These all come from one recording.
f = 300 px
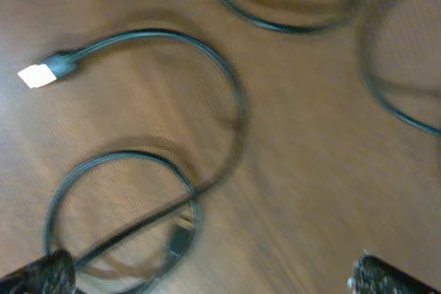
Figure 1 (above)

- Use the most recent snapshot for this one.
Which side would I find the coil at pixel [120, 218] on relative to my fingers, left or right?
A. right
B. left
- B
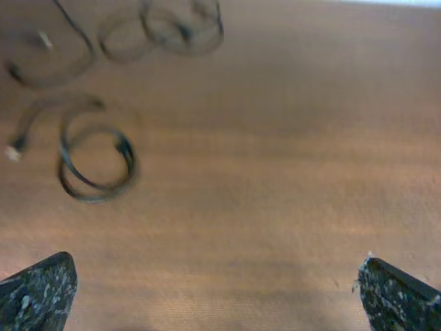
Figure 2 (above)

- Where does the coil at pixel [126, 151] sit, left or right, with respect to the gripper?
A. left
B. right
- A
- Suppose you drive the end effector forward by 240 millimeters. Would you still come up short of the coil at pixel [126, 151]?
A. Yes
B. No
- A
